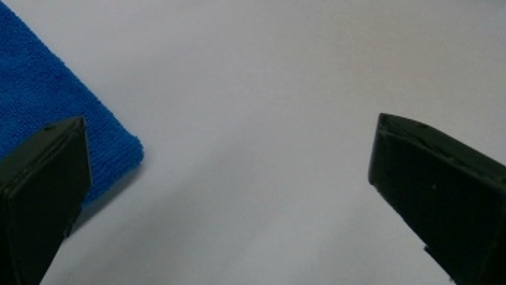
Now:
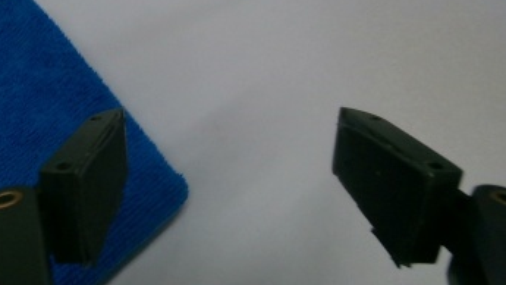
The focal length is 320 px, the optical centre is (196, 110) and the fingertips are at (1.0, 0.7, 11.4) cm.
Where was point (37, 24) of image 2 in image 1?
[4, 20]
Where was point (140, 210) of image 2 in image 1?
[96, 163]
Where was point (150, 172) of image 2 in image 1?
[106, 132]
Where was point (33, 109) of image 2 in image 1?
out of view
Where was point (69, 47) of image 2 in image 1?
[34, 38]
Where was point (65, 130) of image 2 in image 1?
[28, 103]
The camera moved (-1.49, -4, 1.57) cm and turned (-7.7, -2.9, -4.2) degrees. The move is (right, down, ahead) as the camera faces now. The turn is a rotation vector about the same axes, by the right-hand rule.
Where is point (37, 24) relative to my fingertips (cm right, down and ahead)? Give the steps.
Same point in image 1: (4, 20)
Lens distortion: small
With the camera's turn undone = (4, 20) rotated by (7.7, 2.9, 4.2) degrees = (25, -39)
Parallax in y = -39 - 24 = -63 px
Pixels from centre = -39 - 110 = -149 px
Depth = (focal length * move down - pixels from centre * move ahead) / parallax = (320 * (-4) - (-149) * 1.57) / (-63) = (-1280 - (-233.93)) / (-63) = -1046.07 / (-63) = 16.6 cm
Right of the camera = (x - centre x) * depth / focal length = (37 - 196) * 16.6 / 320 = -8.2 cm
Down from the camera = (y - centre y) * depth / focal length = (24 - 110) * 16.6 / 320 = -4.5 cm
Offset = (right, down, depth) - fingertips = (-8.2, -4.5, 16.6) - (1.0, 0.7, 11.4) = (-9.2, -5.2, 5.2) cm
Between the fingers? no
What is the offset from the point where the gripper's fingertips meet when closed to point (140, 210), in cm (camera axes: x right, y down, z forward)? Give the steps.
Same point in image 1: (96, 163)
Lens distortion: small
With the camera's turn undone = (96, 163) rotated by (7.7, 2.9, 4.2) degrees = (113, 112)
Parallax in y = 112 - 210 = -98 px
Pixels from centre = 112 - 110 = 2 px
Depth = (focal length * move down - pixels from centre * move ahead) / parallax = (320 * (-4) - 2 * 1.57) / (-98) = (-1280 - 3.14) / (-98) = -1283.14 / (-98) = 13.1 cm
Right of the camera = (x - centre x) * depth / focal length = (140 - 196) * 13.1 / 320 = -2.3 cm
Down from the camera = (y - centre y) * depth / focal length = (210 - 110) * 13.1 / 320 = 4.1 cm
Offset = (right, down, depth) - fingertips = (-2.3, 4.1, 13.1) - (1.0, 0.7, 11.4) = (-3.3, 3.4, 1.7) cm
Between the fingers? no
